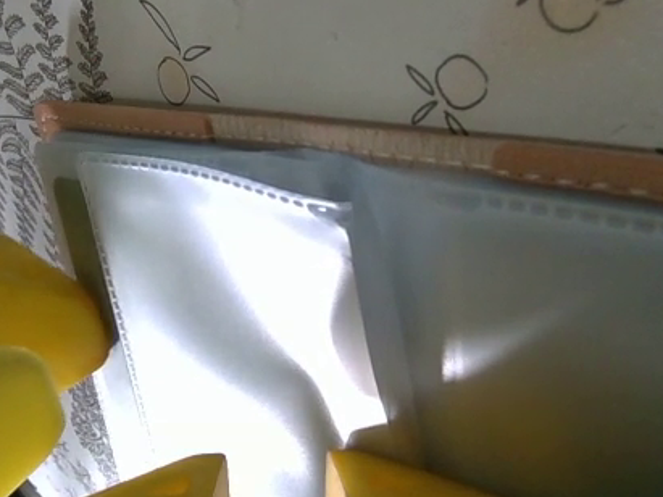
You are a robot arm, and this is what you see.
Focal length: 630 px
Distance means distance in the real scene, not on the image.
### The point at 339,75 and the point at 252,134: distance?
1.8 centimeters

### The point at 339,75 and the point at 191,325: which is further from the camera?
the point at 191,325

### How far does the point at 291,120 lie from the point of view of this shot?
8.3 centimeters

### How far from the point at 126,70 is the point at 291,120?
4.2 centimeters

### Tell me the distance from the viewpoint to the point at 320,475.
10.2 centimeters

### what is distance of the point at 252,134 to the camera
8.8 centimeters

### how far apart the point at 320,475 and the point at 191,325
3.3 centimeters

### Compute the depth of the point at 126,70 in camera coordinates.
10.7 centimeters

